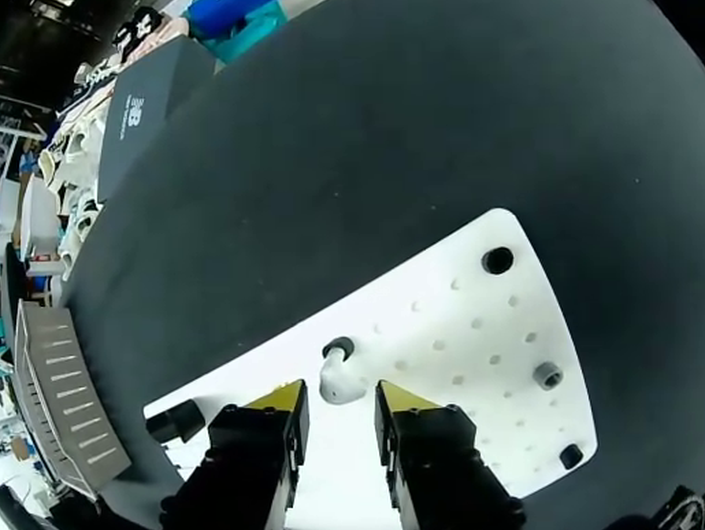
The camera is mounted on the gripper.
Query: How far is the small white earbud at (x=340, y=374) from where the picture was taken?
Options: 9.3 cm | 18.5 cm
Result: 9.3 cm
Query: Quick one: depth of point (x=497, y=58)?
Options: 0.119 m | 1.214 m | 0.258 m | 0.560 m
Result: 0.119 m
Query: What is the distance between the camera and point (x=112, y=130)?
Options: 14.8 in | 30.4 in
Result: 14.8 in
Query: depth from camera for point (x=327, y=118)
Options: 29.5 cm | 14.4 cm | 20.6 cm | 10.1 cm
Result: 14.4 cm
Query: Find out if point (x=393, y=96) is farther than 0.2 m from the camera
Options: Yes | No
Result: No
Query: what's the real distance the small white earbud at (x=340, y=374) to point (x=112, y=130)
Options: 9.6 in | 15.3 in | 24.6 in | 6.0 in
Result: 24.6 in
